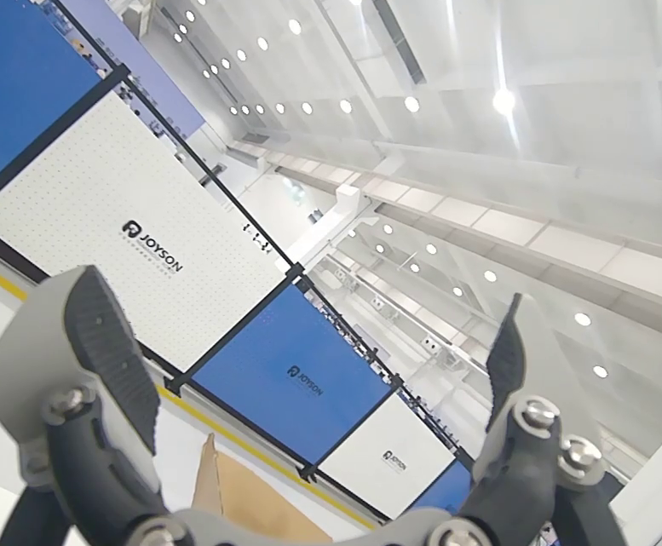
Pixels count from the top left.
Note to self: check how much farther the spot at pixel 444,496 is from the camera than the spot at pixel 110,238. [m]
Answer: about 2.31 m
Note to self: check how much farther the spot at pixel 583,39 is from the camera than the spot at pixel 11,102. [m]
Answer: about 4.66 m
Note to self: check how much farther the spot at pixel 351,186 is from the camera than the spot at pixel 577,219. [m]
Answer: about 3.46 m
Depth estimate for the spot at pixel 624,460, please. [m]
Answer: about 8.72 m
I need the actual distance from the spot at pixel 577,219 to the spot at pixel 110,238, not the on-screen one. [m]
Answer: about 9.63 m
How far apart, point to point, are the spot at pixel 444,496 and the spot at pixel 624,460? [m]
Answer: about 6.76 m
